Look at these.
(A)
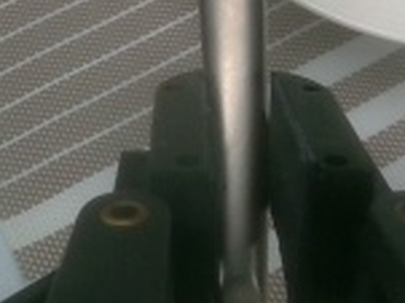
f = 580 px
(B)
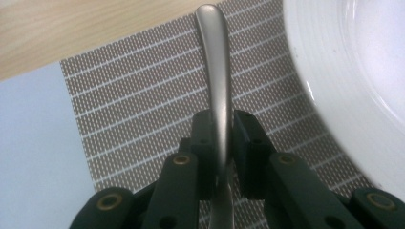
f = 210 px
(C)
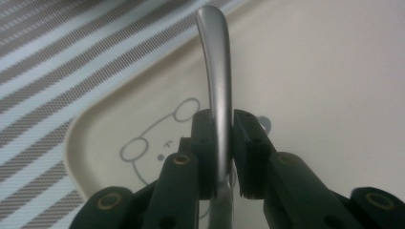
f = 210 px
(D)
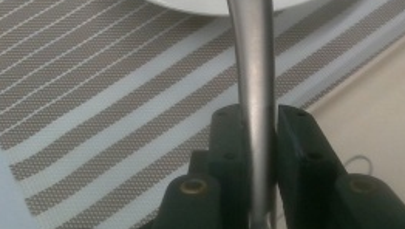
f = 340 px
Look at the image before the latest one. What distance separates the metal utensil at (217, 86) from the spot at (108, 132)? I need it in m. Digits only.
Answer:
0.096
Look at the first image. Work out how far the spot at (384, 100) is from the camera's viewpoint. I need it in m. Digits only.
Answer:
0.207
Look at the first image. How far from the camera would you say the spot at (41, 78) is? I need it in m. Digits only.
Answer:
0.209
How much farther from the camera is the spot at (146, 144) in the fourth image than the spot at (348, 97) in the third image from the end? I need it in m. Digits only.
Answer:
0.112
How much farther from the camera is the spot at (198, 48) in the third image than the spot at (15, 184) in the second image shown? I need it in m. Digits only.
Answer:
0.056
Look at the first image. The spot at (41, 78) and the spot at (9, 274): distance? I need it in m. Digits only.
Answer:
0.068
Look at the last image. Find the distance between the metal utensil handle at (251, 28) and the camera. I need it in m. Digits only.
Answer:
0.092
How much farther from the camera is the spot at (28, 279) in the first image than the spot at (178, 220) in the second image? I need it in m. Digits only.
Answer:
0.146
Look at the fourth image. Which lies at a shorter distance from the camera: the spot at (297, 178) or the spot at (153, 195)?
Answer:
spot at (297, 178)
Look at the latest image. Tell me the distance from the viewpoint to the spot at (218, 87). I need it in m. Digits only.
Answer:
0.201
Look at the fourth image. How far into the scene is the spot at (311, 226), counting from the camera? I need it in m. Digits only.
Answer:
0.075
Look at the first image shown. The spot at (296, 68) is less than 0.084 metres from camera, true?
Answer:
No.
